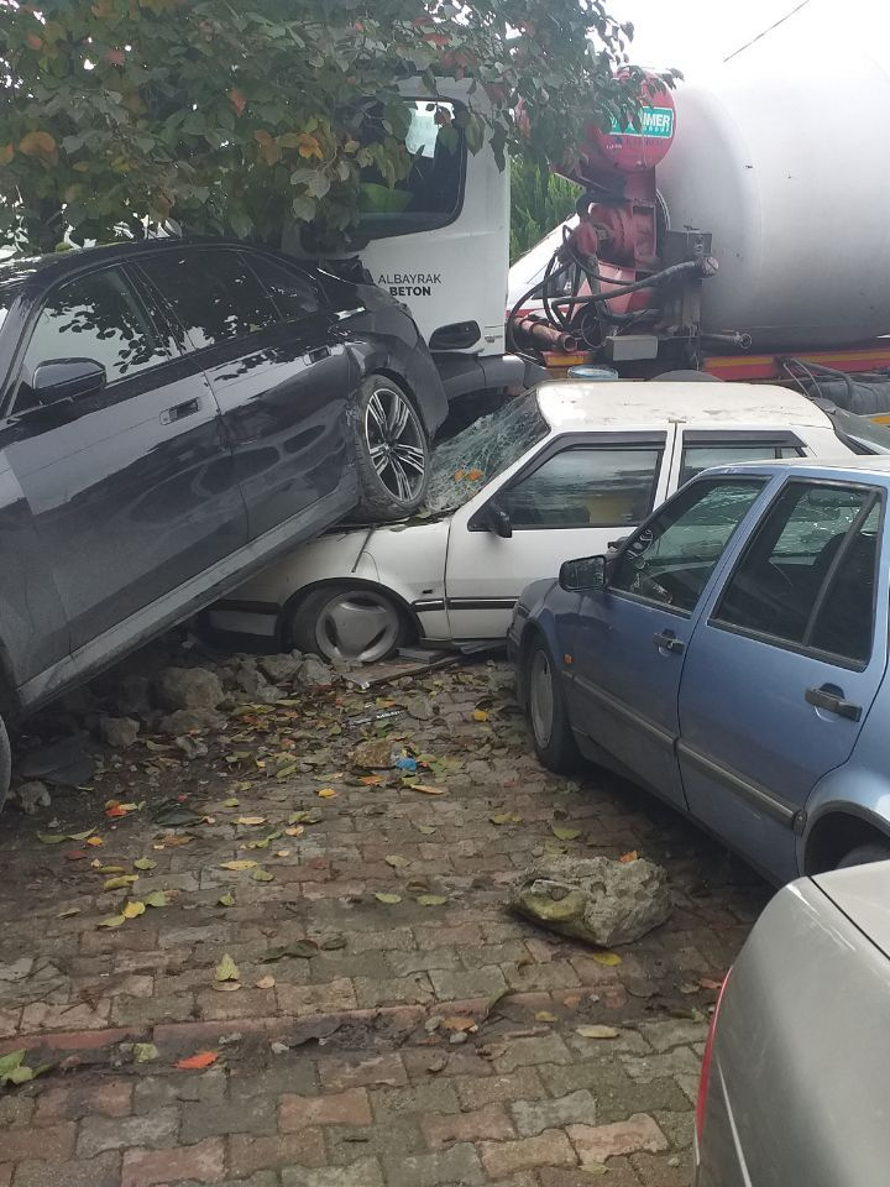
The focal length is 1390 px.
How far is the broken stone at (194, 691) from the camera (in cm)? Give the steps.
Edge pixels: (155, 689), (222, 687)
Actual size ≈ 30.5 cm
Size in pixels = √((222 − 155)² + (689 − 687)²) = 67 px
Distance = focal length × actual size / size in pixels = 1390 × 30.5 / 67 = 632.8 cm
